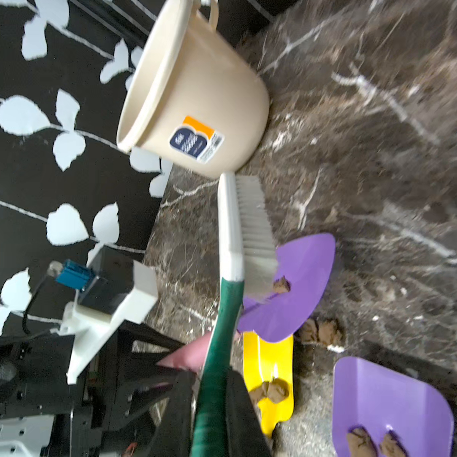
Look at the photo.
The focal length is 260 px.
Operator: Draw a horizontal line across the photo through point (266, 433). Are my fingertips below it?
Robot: no
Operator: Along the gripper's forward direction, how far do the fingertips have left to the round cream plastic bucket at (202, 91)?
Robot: 29.5cm
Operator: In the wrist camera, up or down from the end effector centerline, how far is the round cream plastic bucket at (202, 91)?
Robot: up by 9.4cm
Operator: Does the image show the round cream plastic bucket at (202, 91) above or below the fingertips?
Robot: above
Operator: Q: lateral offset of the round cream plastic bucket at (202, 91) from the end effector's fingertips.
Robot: left by 0.9cm
